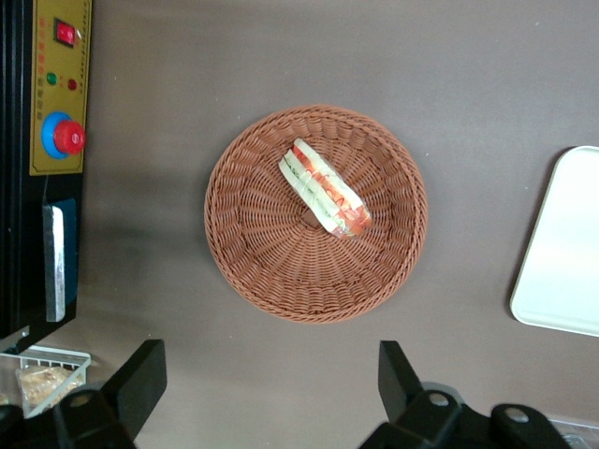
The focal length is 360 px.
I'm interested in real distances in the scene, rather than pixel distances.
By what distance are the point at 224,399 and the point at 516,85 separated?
25.82 inches

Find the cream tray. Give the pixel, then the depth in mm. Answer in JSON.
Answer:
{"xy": [566, 243], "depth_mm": 521}

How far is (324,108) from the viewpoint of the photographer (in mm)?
449

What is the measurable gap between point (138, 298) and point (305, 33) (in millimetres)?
474

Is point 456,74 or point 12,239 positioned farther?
point 456,74

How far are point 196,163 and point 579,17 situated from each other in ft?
1.772

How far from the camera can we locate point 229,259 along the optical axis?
1.725ft

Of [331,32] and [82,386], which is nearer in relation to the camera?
[331,32]

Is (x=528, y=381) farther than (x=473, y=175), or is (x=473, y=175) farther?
(x=528, y=381)

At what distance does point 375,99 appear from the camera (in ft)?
1.627

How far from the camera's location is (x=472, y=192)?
0.515 meters

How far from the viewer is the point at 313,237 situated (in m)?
0.532

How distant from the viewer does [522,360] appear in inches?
22.37

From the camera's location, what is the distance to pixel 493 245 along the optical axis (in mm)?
530

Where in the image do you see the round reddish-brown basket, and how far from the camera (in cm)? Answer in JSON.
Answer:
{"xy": [244, 253], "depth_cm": 54.1}

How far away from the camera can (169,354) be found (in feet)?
1.991

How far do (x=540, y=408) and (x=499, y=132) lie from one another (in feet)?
1.470

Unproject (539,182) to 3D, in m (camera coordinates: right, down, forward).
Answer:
(0.333, -0.065, 0.506)

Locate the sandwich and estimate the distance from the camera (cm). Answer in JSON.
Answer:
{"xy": [323, 192], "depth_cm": 42.7}

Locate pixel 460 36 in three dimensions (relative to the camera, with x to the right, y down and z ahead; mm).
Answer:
(208, -254, 473)

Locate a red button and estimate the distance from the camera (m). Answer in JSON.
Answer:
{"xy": [59, 136], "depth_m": 0.449}
